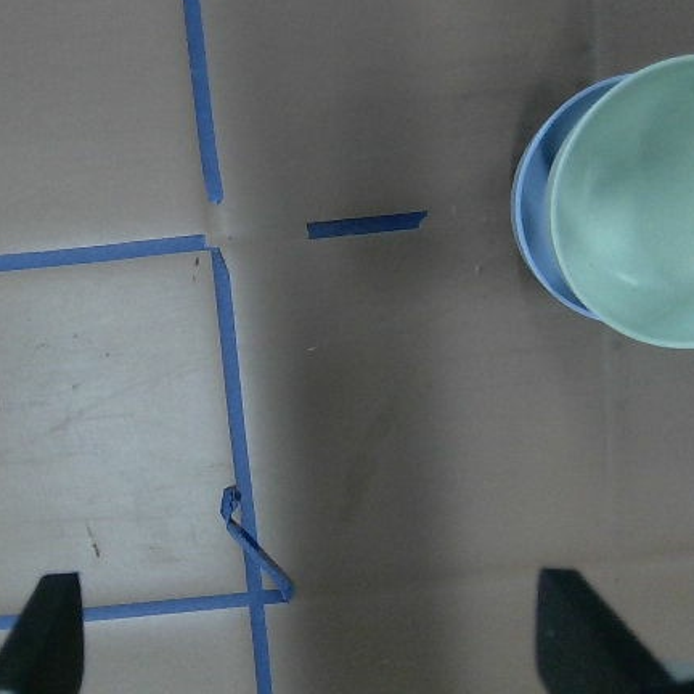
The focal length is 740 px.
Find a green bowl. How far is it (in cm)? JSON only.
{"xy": [657, 179], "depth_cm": 43.1}
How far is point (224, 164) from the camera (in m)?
0.450
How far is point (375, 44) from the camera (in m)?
0.439
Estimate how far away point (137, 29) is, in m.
0.438
